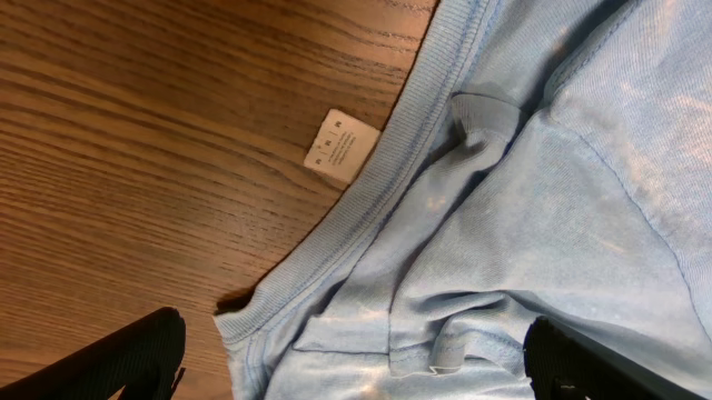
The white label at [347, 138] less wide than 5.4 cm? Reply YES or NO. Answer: YES
